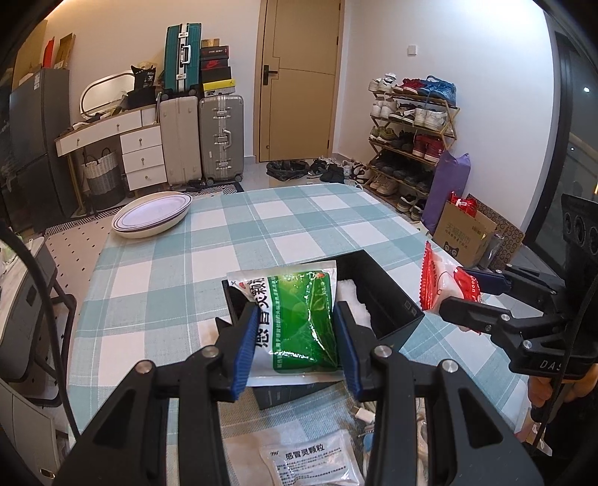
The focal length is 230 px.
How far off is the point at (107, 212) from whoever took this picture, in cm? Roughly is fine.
It's about 138 centimeters away.
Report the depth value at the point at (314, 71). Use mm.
1873 millimeters or so.
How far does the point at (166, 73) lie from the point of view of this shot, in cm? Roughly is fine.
110 centimeters from the camera.
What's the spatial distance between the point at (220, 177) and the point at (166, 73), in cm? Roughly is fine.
Somewhere around 100 centimeters.
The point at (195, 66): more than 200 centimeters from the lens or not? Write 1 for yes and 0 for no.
0
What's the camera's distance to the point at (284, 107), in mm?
About 2031 millimeters.
